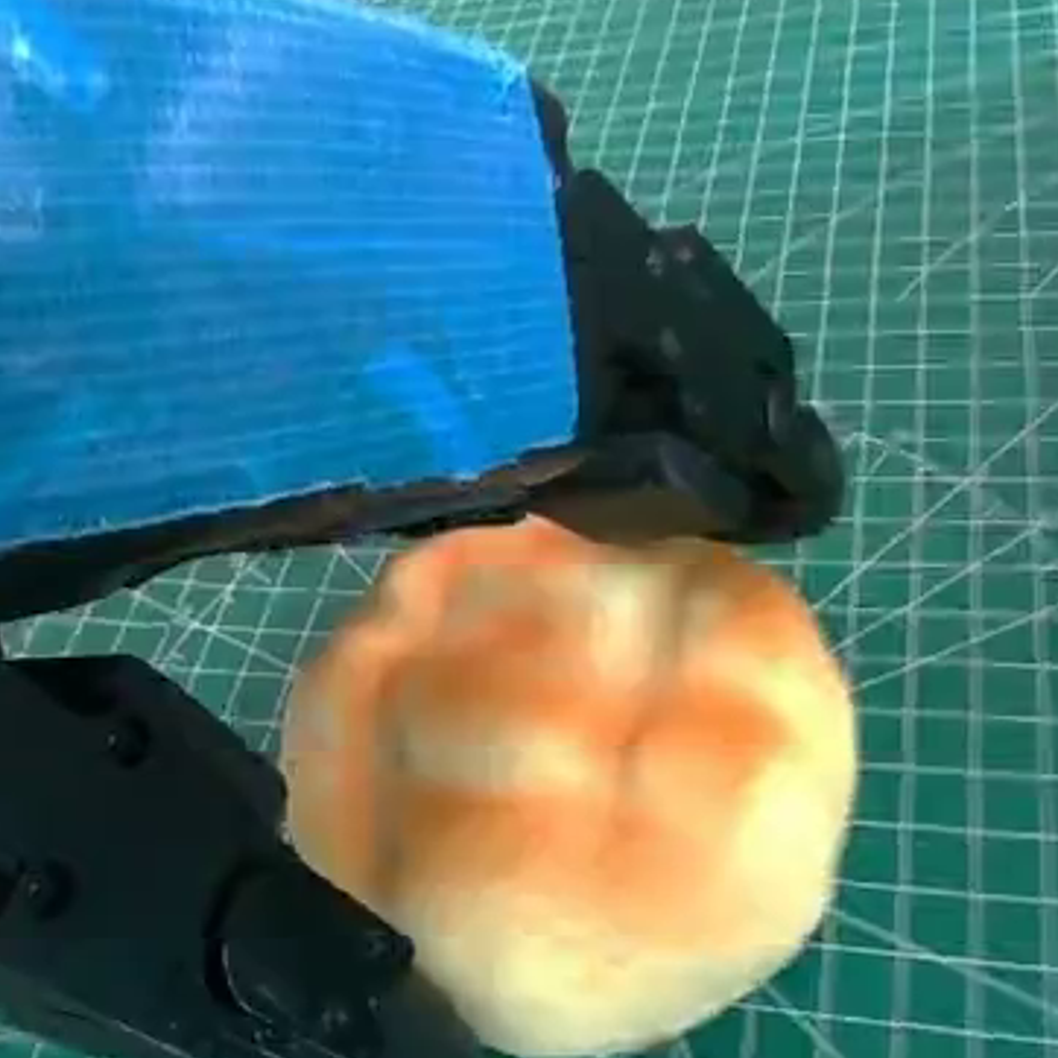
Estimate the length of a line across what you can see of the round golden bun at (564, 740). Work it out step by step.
Physical span: about 7.6 cm
Opposite edges: (390, 559), (781, 965)
Apparent span = sqrt((781 - 390)^2 + (965 - 559)^2) = 564 px
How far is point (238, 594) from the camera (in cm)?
21.7
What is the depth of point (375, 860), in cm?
13.8
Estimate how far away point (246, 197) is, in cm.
6.1
